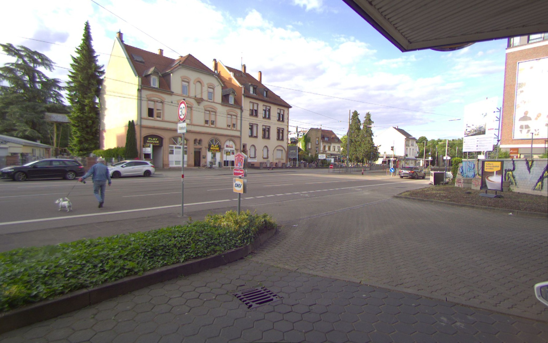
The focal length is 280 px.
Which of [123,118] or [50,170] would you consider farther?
[123,118]

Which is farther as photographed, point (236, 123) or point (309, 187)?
point (236, 123)

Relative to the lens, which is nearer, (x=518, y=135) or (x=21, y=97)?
(x=518, y=135)

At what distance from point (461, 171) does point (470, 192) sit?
9983 mm

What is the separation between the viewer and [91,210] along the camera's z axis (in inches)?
360

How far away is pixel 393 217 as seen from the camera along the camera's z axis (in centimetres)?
856

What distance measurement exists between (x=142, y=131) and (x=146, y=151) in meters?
5.33

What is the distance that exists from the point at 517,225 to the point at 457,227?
1388 mm

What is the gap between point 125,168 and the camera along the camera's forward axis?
80.4ft

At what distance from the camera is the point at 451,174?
22.7 m

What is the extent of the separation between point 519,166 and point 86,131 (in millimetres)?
47469

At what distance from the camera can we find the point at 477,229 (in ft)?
22.2

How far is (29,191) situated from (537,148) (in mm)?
43575

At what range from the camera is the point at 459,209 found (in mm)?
9550

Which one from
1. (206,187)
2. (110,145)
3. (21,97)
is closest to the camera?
(206,187)

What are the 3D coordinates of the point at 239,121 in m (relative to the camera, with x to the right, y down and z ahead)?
(-5.73, -7.94, 44.43)

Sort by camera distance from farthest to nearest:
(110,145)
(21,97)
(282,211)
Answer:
1. (21,97)
2. (110,145)
3. (282,211)

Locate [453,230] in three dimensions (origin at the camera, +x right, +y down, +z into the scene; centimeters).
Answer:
(418, 129, 663)

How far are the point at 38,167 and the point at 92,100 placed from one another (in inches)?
899

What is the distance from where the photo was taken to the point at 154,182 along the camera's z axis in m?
18.0

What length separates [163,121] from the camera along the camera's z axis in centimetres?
3490

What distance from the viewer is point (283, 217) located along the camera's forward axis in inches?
345

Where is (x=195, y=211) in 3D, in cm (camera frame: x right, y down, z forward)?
(-257, 115, 895)
